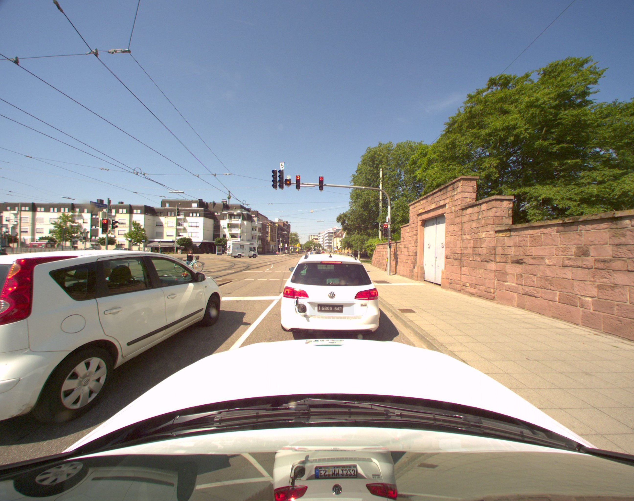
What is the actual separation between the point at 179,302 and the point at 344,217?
24914 millimetres

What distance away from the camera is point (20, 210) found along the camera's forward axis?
2419 inches

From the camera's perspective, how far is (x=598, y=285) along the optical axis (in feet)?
13.1

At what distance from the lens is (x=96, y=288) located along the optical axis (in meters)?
2.44

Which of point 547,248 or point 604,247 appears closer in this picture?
point 604,247

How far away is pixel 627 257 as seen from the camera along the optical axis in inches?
143

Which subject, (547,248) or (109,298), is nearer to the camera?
(109,298)

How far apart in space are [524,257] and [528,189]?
835 cm

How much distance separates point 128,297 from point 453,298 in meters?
7.38

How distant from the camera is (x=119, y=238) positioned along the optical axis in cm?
6126

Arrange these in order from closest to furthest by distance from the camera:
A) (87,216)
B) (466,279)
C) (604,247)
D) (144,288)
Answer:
(144,288) → (604,247) → (466,279) → (87,216)

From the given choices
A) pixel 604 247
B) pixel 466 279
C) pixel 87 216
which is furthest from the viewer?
pixel 87 216

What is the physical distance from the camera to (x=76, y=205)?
6202 cm

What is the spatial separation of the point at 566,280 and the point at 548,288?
44 cm

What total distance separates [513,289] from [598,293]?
1.83 m

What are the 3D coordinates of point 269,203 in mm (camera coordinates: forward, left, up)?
(20952, 4627, 3929)

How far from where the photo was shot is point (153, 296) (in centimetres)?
315

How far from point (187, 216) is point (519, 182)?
71074 mm

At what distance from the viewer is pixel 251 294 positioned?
26.6 ft

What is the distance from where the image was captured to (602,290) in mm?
3934

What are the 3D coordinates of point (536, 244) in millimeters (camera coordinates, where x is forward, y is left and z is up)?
(5176, -4698, 88)

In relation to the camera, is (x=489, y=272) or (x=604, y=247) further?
(x=489, y=272)

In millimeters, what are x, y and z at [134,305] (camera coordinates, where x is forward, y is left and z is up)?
(2837, 2234, -668)
